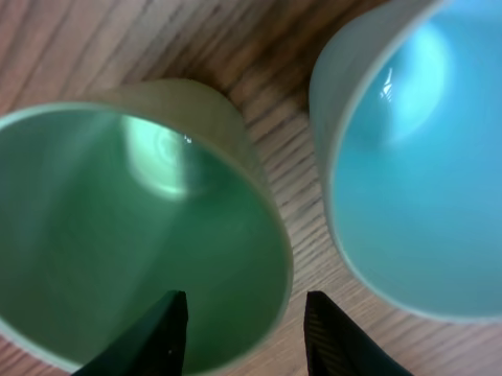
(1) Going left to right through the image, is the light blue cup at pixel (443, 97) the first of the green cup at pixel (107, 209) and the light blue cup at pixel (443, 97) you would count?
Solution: No.
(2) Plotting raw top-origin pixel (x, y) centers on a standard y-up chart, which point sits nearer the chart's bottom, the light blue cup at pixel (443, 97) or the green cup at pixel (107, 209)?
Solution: The light blue cup.
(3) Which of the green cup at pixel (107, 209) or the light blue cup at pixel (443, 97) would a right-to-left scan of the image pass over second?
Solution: The green cup.
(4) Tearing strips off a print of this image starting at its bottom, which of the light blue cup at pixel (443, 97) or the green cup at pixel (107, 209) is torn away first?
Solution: The green cup.
